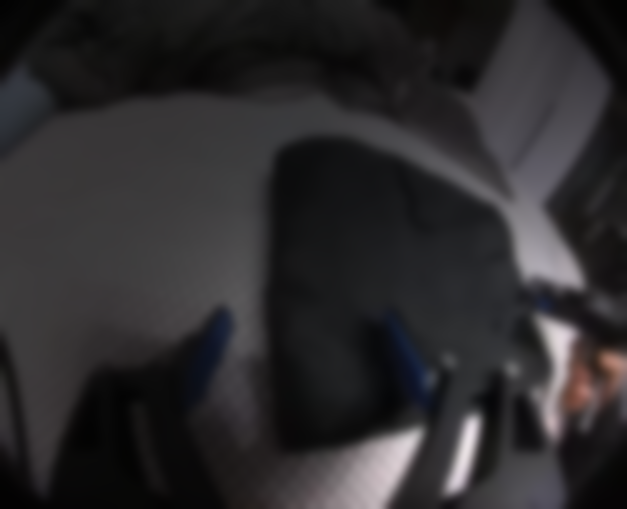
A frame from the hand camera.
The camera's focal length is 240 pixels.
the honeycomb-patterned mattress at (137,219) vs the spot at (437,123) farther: The spot at (437,123)
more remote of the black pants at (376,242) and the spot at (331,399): The black pants at (376,242)
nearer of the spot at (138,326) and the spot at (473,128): The spot at (138,326)
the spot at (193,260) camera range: 176mm
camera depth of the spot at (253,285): 180mm
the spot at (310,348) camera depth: 123mm
